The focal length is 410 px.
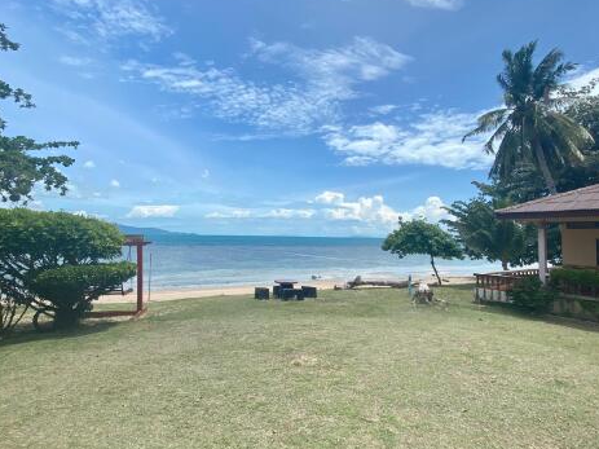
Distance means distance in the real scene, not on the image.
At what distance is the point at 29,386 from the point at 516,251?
2152 cm

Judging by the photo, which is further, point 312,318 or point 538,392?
point 312,318

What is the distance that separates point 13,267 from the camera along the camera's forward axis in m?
11.6

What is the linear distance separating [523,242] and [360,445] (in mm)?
20156

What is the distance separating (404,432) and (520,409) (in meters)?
1.78

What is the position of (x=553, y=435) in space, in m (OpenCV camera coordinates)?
(2.89, 2.40, 4.66)

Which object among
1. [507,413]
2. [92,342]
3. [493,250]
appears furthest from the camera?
[493,250]

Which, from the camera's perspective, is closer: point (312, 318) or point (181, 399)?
point (181, 399)

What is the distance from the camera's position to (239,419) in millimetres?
5235

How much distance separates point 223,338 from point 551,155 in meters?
23.2

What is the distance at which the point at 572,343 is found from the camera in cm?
920

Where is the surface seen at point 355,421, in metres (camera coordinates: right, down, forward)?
(0.69, 2.42, 5.08)

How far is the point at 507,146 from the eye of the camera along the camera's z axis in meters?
25.2

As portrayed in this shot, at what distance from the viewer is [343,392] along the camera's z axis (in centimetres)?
603

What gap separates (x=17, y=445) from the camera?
477 cm

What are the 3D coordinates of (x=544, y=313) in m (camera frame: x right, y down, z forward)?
(8.02, 2.92, 13.36)

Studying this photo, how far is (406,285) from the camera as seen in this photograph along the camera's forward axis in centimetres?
2307

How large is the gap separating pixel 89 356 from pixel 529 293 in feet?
42.7

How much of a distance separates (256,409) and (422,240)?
727 inches

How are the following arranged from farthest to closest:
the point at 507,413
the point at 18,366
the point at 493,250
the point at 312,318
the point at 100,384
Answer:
the point at 493,250 → the point at 312,318 → the point at 18,366 → the point at 100,384 → the point at 507,413

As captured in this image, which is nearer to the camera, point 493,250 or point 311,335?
point 311,335

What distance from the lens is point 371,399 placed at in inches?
227

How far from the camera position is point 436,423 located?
4972 millimetres
